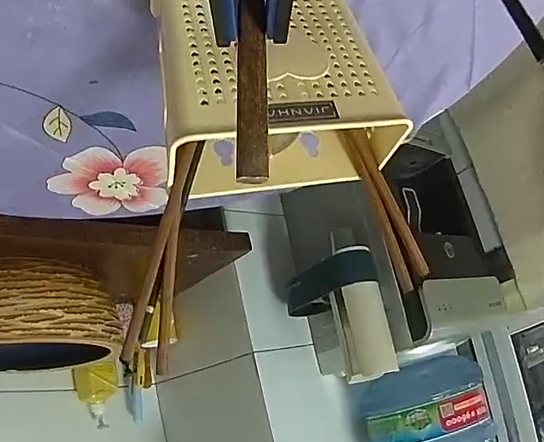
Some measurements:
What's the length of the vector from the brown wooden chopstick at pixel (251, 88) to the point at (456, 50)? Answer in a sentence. The vector from the brown wooden chopstick at pixel (251, 88) to the point at (456, 50) has a length of 0.447 m.
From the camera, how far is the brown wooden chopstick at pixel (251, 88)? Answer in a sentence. The camera sees the brown wooden chopstick at pixel (251, 88) at a depth of 0.116 m.
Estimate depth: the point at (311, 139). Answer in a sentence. From the lens, the point at (311, 139) is about 0.349 m away.
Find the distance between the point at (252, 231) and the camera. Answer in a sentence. The scene depth at the point at (252, 231) is 1.082 m.
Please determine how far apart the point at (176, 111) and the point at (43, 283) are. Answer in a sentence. As the crow flies, the point at (176, 111) to the point at (43, 283) is 0.571 m.
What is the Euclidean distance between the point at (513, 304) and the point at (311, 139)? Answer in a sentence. The estimated distance from the point at (311, 139) to the point at (513, 304) is 0.913 m.
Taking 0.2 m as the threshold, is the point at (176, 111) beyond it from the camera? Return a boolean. true
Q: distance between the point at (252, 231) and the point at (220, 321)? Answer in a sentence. A string stretched from the point at (252, 231) to the point at (220, 321) would measure 0.201 m.
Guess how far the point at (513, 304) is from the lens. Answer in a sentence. The photo places the point at (513, 304) at a depth of 1.057 m.
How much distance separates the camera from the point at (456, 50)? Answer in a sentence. The distance between the lens and the point at (456, 50) is 0.490 m.
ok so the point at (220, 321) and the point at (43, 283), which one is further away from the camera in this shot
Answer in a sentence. Of the point at (220, 321) and the point at (43, 283), the one sitting further away is the point at (220, 321).
